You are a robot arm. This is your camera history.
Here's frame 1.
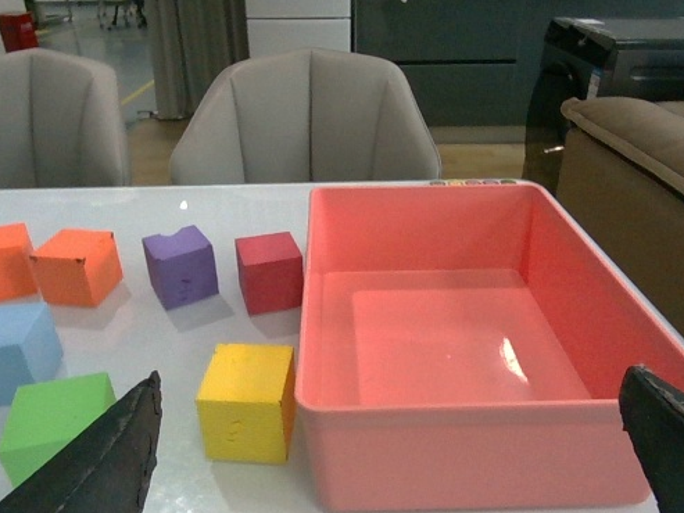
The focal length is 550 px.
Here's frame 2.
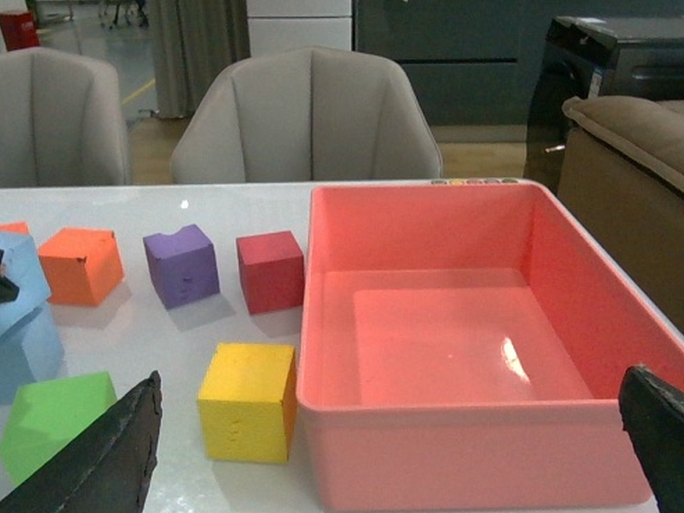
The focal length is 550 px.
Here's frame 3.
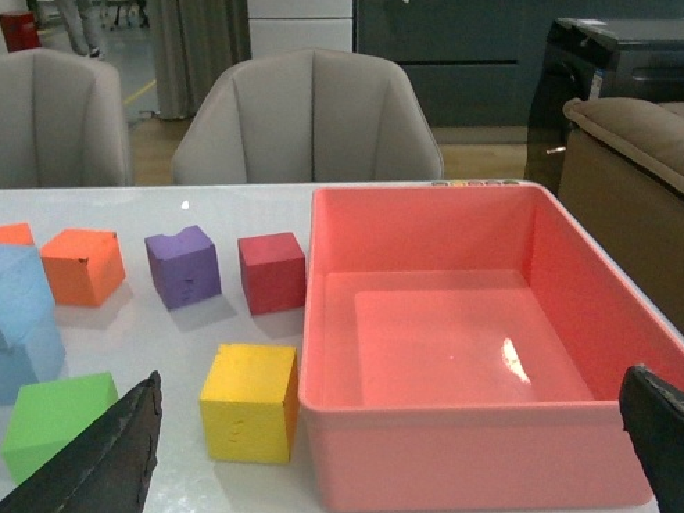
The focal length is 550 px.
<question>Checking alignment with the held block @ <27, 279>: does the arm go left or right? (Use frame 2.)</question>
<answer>Left, no doubt.</answer>
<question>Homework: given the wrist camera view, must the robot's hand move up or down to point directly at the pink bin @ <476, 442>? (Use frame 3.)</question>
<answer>Go down to aim at the pink bin @ <476, 442>.</answer>
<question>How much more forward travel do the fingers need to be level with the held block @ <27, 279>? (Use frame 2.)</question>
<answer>29.1 centimeters forward.</answer>
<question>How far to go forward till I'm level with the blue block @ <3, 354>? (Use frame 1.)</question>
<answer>Around 26.0 centimeters forward.</answer>
